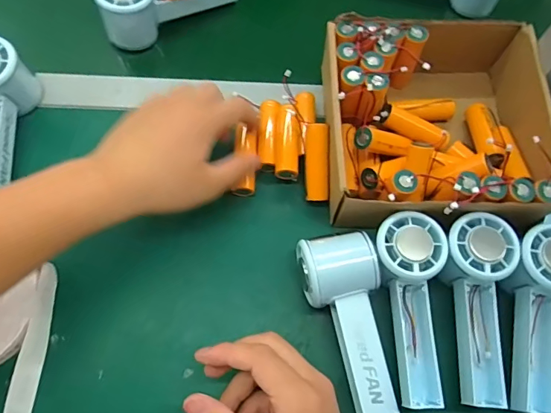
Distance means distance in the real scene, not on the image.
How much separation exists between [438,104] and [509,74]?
75mm

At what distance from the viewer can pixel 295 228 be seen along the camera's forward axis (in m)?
0.415

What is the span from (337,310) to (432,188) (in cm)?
14.4

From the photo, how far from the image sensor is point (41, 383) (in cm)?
35.5

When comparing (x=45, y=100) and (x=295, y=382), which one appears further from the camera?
(x=45, y=100)

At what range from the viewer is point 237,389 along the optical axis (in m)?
0.330

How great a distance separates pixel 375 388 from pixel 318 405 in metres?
0.072

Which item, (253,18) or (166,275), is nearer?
(166,275)

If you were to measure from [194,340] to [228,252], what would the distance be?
8.5cm

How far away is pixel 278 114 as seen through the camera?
43.0 cm

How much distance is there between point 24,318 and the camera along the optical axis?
0.357 meters

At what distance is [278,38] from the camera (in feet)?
3.842

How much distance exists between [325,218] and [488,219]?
0.142 metres

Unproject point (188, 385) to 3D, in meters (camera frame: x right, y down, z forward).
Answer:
(-0.071, 0.148, 0.357)

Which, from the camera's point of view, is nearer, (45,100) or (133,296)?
(133,296)

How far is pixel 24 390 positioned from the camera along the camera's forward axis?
1.146ft

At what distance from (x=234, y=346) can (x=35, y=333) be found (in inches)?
7.04

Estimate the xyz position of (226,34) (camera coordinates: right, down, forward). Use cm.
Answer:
(-13.1, -46.5, 118.0)

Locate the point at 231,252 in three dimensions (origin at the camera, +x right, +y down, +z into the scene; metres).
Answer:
(-0.042, 0.044, 0.411)

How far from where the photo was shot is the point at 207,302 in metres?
0.390

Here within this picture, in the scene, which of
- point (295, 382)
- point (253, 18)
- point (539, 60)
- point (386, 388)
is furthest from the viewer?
point (253, 18)

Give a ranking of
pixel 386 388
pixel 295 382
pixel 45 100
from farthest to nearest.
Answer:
pixel 45 100
pixel 386 388
pixel 295 382

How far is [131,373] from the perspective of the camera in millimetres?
363
